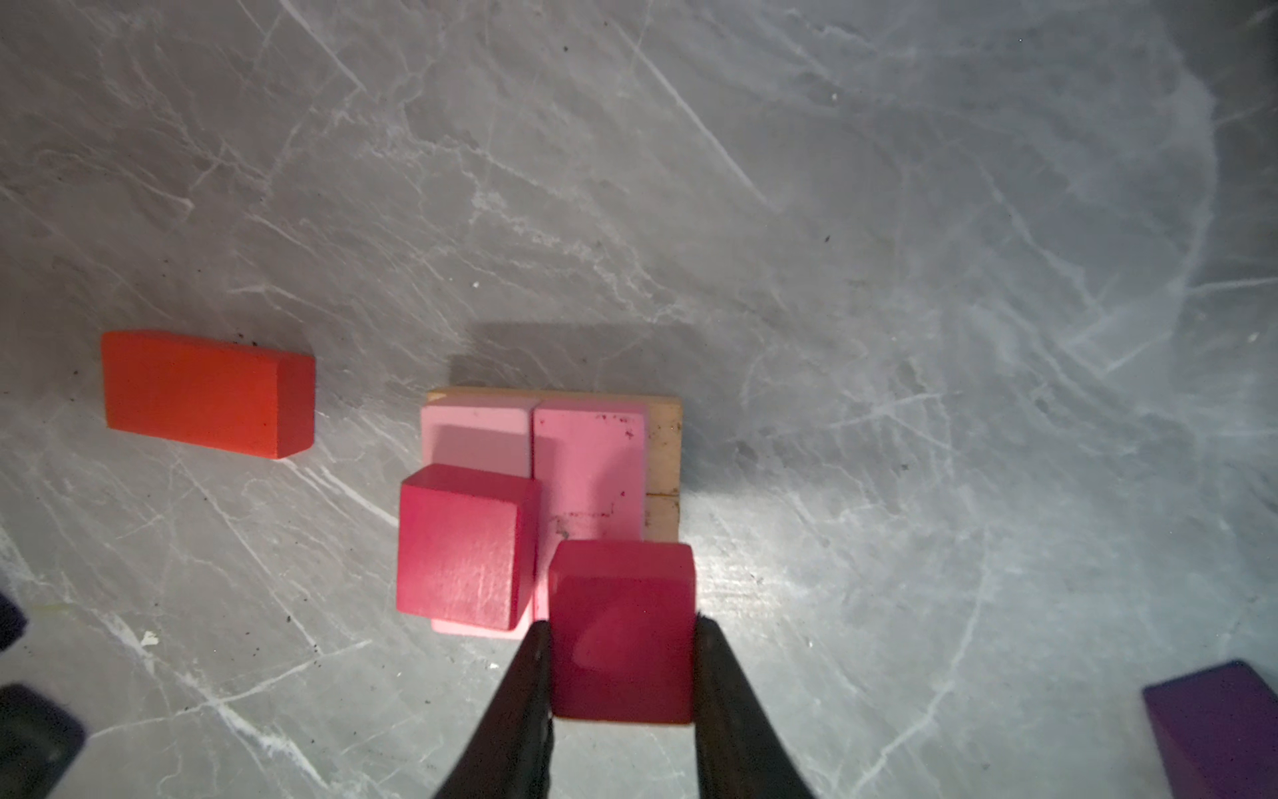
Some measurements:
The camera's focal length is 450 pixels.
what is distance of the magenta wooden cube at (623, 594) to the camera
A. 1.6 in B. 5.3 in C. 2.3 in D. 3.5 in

D

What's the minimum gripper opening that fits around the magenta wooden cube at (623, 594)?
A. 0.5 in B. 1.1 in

B

